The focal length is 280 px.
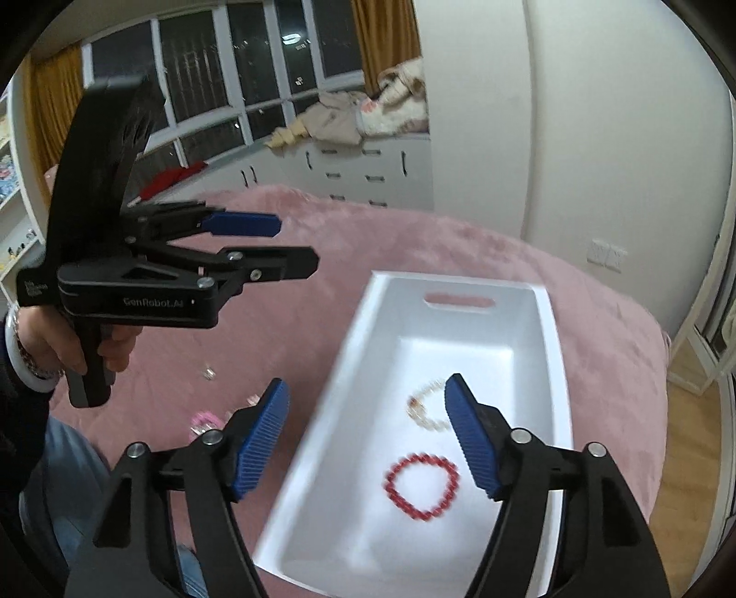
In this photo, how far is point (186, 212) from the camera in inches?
5.81

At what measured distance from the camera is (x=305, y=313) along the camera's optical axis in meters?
0.412

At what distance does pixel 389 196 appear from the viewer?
5.226ft

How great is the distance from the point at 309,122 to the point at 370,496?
194.1 cm

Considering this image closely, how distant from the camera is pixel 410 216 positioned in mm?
572

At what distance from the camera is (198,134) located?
180.2 cm

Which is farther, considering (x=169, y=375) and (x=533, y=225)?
(x=533, y=225)

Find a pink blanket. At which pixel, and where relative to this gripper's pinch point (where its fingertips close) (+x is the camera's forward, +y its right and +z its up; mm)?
(414, 239), offset (368, 84, 156)

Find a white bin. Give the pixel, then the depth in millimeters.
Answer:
(543,331), 209 millimeters

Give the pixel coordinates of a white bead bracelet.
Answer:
(420, 412)

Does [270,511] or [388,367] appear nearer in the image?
[270,511]

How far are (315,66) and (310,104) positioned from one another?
1.412 ft

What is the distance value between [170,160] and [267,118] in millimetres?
1069

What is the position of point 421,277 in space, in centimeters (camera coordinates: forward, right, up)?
(28.9, 5.5, 3.0)

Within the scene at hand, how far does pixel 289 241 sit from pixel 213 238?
9.40 inches

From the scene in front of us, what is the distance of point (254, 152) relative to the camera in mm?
1762

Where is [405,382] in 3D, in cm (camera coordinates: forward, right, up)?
(30.8, 4.2, -8.6)

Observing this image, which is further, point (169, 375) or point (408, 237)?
point (408, 237)

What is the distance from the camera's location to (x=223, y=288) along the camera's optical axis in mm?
102

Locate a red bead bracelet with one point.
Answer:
(422, 485)

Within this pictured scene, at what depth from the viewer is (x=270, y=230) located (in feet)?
0.642
